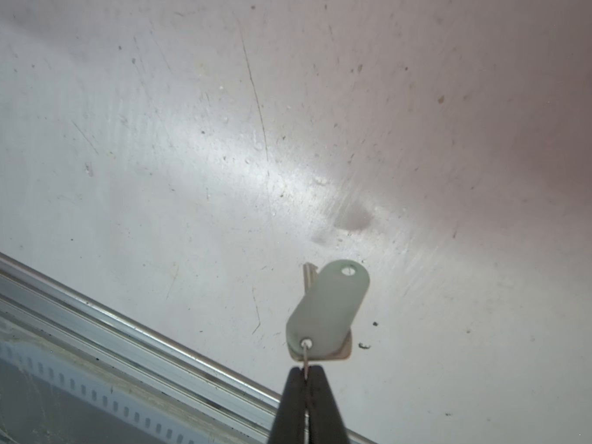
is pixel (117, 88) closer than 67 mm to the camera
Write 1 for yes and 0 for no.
0
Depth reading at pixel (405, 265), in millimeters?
148 mm
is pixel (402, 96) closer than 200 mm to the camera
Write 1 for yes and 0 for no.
1
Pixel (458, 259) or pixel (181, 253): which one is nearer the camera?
pixel (458, 259)
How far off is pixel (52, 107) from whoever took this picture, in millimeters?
158 mm
